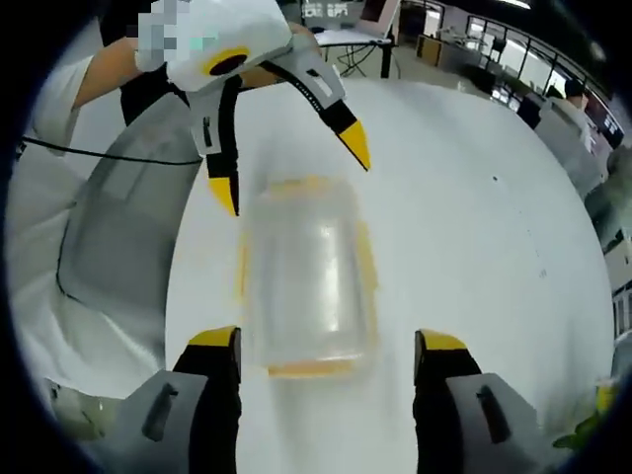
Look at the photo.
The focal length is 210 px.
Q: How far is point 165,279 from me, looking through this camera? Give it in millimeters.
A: 247 mm
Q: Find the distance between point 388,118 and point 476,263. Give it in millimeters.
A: 350 mm
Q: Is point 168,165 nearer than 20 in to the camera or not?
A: Yep
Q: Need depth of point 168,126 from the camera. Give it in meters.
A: 0.286 m
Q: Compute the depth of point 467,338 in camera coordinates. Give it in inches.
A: 7.4 in
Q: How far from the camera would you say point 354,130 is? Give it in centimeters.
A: 14.6 cm
